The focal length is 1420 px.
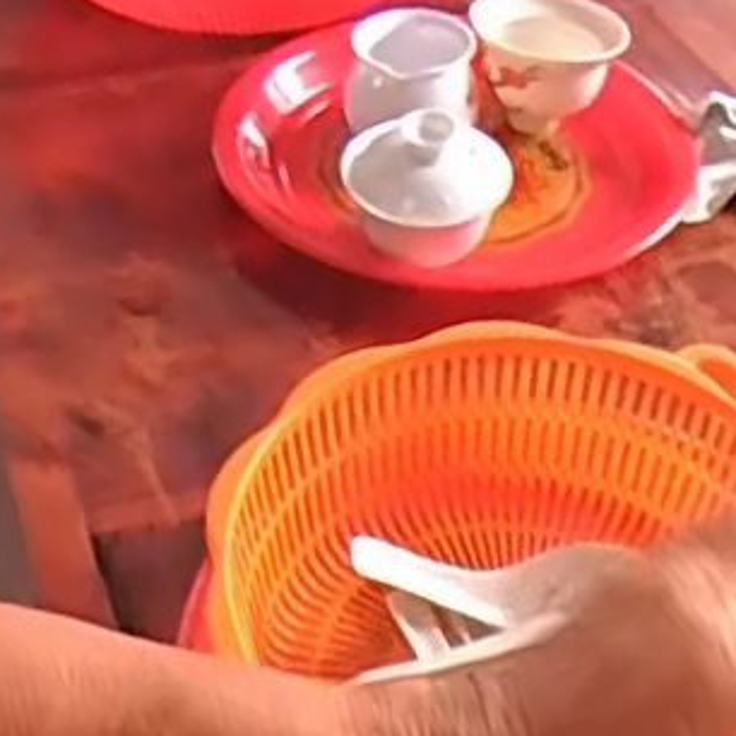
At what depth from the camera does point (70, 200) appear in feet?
2.452

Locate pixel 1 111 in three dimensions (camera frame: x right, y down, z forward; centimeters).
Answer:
(-21.6, -15.1, 83.2)

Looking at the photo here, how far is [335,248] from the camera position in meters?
0.711

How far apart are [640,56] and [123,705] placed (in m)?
0.702

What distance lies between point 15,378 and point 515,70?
12.55 inches

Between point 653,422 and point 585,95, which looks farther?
point 585,95

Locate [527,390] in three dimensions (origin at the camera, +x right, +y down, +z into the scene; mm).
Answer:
(65, 9, 583)

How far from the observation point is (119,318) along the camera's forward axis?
0.694 metres

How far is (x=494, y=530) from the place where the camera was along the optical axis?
59.9cm

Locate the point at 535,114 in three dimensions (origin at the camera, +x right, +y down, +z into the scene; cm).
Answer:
(9.5, -14.4, 79.7)

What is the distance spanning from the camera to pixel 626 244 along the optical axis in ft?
2.329

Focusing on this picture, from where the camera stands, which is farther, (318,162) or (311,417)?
(318,162)

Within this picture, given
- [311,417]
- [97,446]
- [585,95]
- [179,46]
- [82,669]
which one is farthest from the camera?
[179,46]

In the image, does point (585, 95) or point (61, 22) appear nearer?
point (585, 95)

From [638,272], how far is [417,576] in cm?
25.0

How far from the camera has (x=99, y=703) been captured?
34.2 cm

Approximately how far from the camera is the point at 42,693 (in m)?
0.341

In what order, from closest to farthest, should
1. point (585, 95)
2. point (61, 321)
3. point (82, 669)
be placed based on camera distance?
1. point (82, 669)
2. point (61, 321)
3. point (585, 95)

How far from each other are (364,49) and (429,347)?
0.887ft

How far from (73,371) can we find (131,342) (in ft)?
0.101

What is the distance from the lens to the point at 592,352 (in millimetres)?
565

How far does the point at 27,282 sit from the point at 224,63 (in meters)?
0.224

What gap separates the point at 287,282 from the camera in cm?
71.7
